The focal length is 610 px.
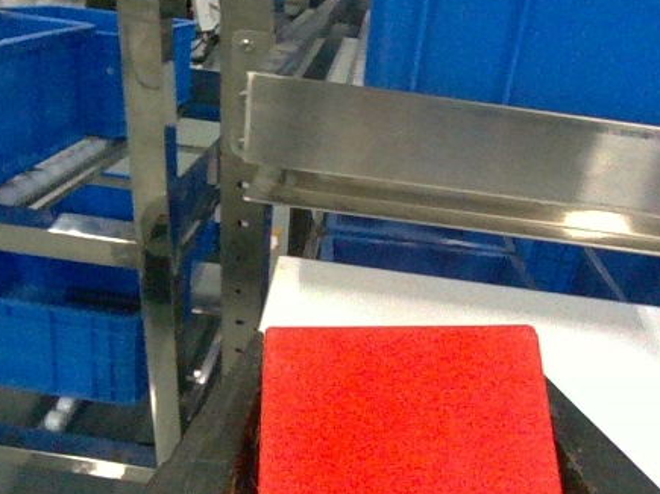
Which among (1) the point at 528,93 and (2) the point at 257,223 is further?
(2) the point at 257,223

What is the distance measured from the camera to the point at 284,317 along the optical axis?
1.607ft

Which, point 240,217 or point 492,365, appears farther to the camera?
point 240,217

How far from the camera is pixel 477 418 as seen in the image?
7.4 centimetres

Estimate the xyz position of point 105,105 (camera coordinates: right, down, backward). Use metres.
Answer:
(-0.342, -0.217, -0.922)

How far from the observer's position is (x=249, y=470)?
0.244ft

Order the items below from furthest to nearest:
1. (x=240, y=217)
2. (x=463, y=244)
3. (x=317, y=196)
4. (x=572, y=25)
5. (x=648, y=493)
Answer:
(x=463, y=244), (x=240, y=217), (x=317, y=196), (x=572, y=25), (x=648, y=493)

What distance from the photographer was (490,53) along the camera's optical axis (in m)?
0.42

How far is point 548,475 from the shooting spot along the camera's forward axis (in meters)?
0.08

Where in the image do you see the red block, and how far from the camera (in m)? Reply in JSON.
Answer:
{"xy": [399, 450], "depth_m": 0.072}

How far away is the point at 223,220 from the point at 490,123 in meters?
0.35

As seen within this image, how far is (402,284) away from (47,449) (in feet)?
2.12

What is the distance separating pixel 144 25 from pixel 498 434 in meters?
0.54

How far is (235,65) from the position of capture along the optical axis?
56.6 cm

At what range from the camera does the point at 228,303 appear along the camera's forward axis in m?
0.75

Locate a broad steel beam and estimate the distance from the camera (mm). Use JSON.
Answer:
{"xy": [515, 156], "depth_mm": 431}

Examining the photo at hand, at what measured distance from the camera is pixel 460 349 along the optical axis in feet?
0.26

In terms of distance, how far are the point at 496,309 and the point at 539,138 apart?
0.544 ft

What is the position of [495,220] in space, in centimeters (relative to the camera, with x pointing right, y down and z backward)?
(12.7, -2.1, -47.0)
